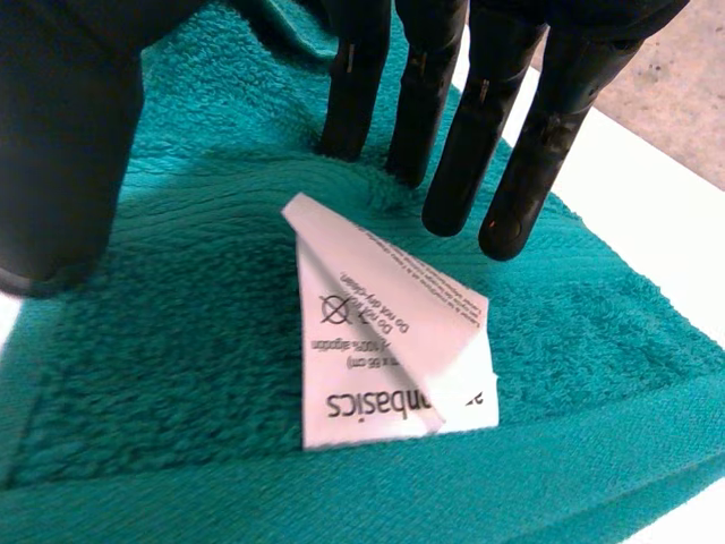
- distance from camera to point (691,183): 0.508 meters
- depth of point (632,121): 0.612 meters
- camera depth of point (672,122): 0.588 meters
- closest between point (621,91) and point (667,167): point (667,167)
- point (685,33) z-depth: 0.551 meters
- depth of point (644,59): 0.582 meters
